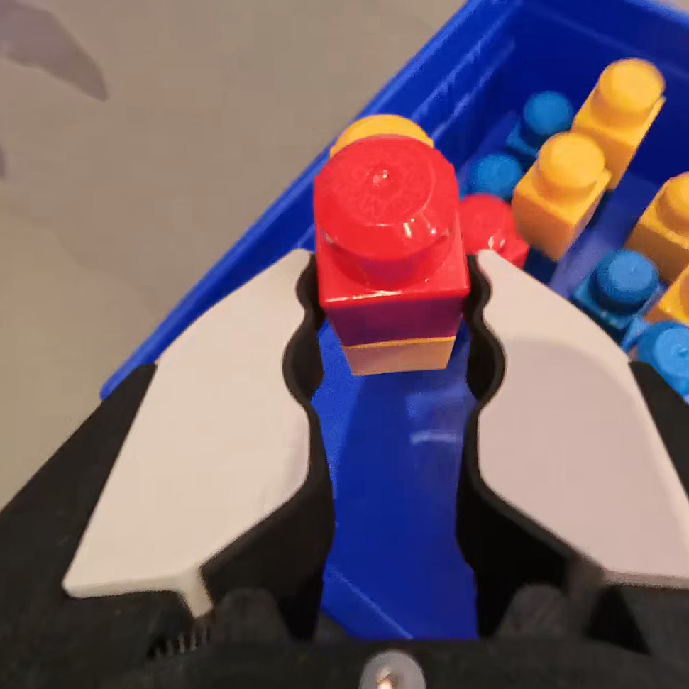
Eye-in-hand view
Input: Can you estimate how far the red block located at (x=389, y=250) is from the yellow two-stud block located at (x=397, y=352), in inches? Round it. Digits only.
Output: 2
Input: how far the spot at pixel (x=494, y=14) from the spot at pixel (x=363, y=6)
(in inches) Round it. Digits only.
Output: 6
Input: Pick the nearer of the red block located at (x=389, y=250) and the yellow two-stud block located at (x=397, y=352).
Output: red block
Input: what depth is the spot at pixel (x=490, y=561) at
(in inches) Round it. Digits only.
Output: 3
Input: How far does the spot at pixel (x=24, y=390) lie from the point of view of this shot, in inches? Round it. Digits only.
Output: 13
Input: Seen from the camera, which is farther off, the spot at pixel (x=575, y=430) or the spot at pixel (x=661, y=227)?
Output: spot at pixel (x=661, y=227)
